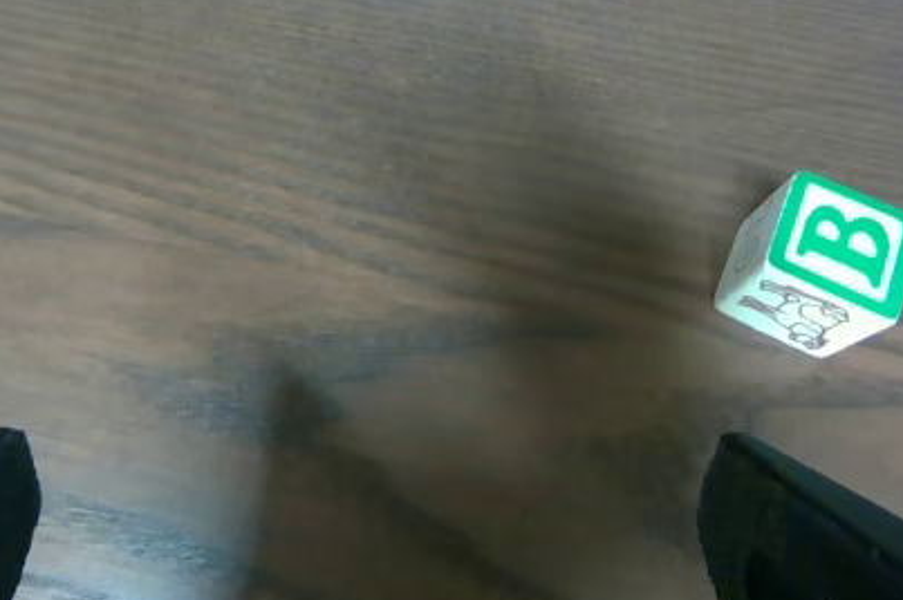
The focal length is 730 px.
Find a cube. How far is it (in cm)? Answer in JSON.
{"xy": [827, 245], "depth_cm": 16.6}
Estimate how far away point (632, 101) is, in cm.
22.0
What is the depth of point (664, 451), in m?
0.176
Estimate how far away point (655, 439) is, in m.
0.177
